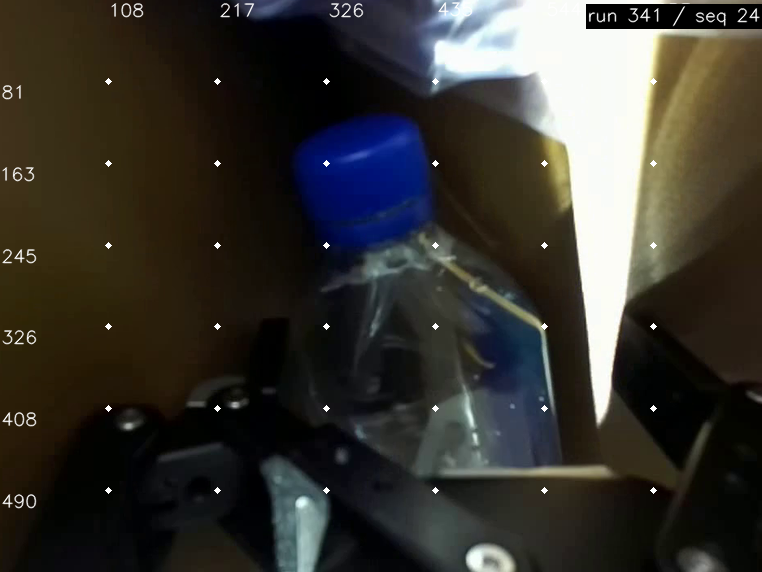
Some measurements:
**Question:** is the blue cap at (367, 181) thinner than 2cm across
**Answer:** no

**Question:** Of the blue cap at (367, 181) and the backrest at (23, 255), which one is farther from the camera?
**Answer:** the blue cap

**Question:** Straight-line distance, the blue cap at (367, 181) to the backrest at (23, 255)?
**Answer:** 7.1cm

